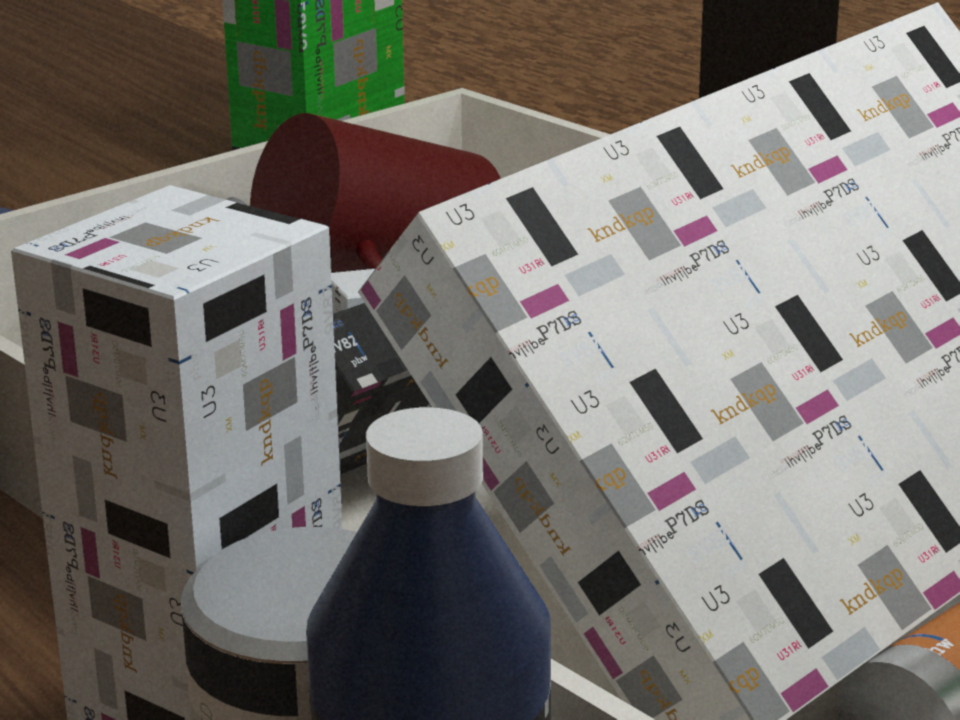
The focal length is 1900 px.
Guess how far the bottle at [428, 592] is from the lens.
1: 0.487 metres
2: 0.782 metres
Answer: 1
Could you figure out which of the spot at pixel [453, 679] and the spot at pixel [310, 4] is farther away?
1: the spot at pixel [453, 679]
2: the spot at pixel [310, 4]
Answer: 2
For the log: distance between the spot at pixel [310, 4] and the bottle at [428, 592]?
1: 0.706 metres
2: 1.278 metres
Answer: 1
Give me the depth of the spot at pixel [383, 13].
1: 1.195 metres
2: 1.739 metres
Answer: 1
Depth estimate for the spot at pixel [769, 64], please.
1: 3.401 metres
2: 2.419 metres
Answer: 1
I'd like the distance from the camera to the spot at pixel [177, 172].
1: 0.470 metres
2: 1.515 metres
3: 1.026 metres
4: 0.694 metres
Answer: 3
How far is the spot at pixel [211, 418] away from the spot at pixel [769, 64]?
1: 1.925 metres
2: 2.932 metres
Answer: 2
